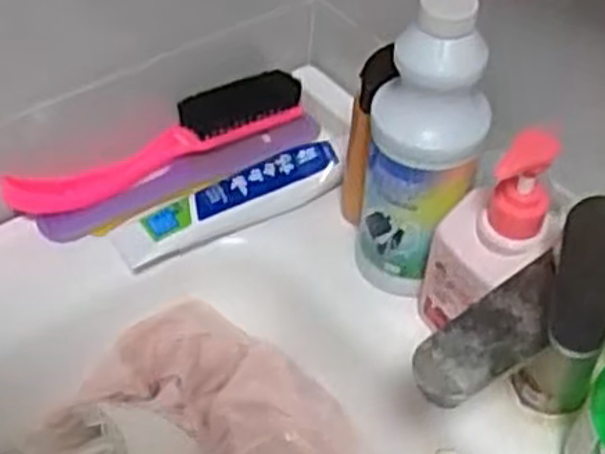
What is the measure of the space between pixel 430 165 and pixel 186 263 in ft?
0.618

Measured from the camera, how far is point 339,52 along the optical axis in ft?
2.242

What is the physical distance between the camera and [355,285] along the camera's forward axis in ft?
2.074

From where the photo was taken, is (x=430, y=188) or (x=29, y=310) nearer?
(x=430, y=188)

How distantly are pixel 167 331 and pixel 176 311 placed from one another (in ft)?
0.048

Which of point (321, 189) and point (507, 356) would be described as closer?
point (507, 356)

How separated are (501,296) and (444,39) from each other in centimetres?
13.0

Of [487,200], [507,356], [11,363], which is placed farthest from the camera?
[11,363]

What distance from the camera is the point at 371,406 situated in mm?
588

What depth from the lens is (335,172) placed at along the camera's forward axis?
0.640 metres

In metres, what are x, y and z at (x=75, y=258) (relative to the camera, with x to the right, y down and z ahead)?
(-0.147, 0.021, 0.609)

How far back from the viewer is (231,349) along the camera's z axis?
2.051ft

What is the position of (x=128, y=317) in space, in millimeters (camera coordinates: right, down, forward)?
(-113, 59, 608)

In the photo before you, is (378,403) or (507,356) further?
(378,403)

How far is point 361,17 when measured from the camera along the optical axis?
0.653 meters

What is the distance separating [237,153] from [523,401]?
26.0cm

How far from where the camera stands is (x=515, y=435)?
54.8cm

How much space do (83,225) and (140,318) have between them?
0.242ft

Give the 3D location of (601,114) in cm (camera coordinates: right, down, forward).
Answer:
(16.6, -6.2, 53.0)

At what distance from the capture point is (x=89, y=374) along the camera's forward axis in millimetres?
595

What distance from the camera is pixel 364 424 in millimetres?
591

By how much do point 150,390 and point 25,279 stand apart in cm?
10.7

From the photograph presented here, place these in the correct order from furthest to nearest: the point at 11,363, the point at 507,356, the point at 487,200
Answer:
the point at 11,363 → the point at 487,200 → the point at 507,356
